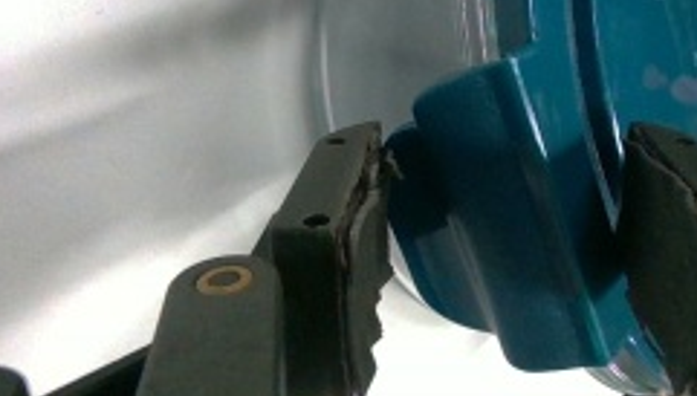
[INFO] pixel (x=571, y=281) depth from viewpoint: 8.0 centimetres
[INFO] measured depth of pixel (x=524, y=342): 8.6 centimetres
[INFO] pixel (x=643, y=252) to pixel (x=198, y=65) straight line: 8.9 centimetres
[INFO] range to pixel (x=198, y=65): 12.6 centimetres
